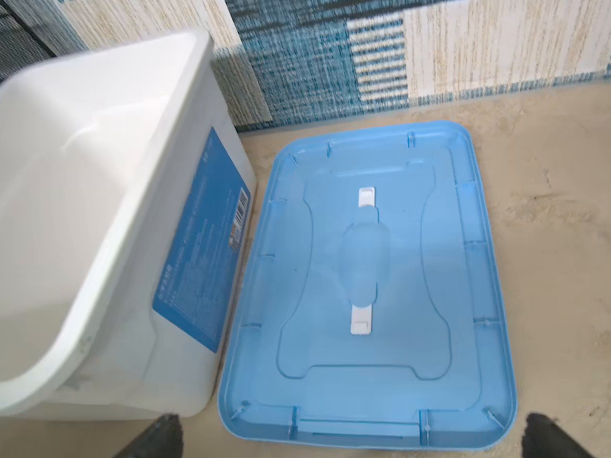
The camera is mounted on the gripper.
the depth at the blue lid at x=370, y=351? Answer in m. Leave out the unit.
0.310

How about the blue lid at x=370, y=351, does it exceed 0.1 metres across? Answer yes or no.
Yes.

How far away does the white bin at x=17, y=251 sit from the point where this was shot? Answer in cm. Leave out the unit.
34.6

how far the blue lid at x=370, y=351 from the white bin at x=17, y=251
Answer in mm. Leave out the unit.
357

